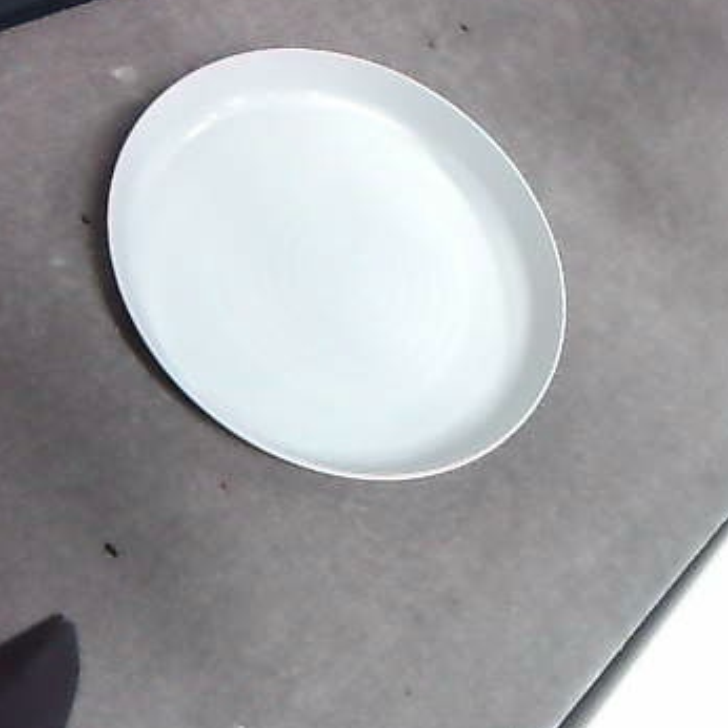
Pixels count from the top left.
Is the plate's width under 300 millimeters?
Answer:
yep
